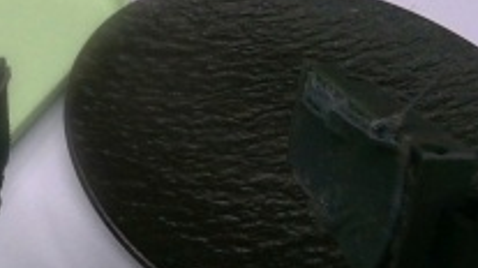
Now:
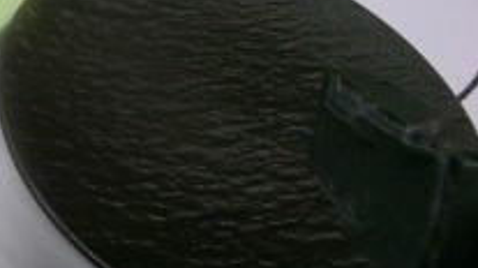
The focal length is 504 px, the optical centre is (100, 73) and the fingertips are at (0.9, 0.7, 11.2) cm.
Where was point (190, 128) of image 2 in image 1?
[261, 156]
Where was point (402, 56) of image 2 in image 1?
[472, 60]
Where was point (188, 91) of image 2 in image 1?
[252, 119]
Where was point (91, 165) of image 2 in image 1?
[169, 202]
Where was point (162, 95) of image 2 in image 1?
[227, 126]
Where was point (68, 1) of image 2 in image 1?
[122, 45]
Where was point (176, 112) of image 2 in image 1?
[245, 141]
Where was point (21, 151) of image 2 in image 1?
[99, 194]
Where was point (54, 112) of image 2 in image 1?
[124, 153]
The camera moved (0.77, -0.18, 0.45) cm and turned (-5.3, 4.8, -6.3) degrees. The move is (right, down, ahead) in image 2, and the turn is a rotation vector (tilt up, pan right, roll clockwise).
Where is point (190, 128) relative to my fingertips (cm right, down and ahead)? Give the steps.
Same point in image 1: (261, 156)
Lens distortion: small
Without the rotation = (261, 156) rotated by (5.3, -4.8, 6.3) degrees = (207, 122)
Shift in x = 207 - 190 = 17 px
Pixels from centre = 207 - 100 = 107 px
Depth = (focal length * move right - pixels from centre * move ahead) / shift = (504 * 0.77 - 107 * 0.45) / 17 = (388.08 - 48.15) / 17 = 339.93 / 17 = 20.0 cm
Right of the camera = (x - centre x) * depth / focal length = (190 - 100) * 20.0 / 504 = 3.6 cm
Down from the camera = (y - centre y) * depth / focal length = (128 - 73) * 20.0 / 504 = 2.2 cm
From the fingertips = (right, down, depth) - fingertips = (3.6, 2.2, 20.0) - (0.9, 0.7, 11.2) = (2.7, 1.5, 8.8) cm
Is that point where the fingertips would close? no
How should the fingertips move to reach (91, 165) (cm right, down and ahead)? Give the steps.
Same point in image 1: (169, 202)
Lens distortion: small
Without the rotation = (169, 202) rotated by (5.3, -4.8, 6.3) degrees = (114, 157)
Shift in x = 114 - 91 = 23 px
Pixels from centre = 114 - 100 = 14 px
Depth = (focal length * move right - pixels from centre * move ahead) / shift = (504 * 0.77 - 14 * 0.45) / 23 = (388.08 - 6.3) / 23 = 381.78 / 23 = 16.6 cm
Right of the camera = (x - centre x) * depth / focal length = (91 - 100) * 16.6 / 504 = -0.3 cm
Down from the camera = (y - centre y) * depth / focal length = (165 - 73) * 16.6 / 504 = 3.0 cm
From the fingertips = (right, down, depth) - fingertips = (-0.3, 3.0, 16.6) - (0.9, 0.7, 11.2) = (-1.2, 2.3, 5.4) cm
Is that point where the fingertips would close? no
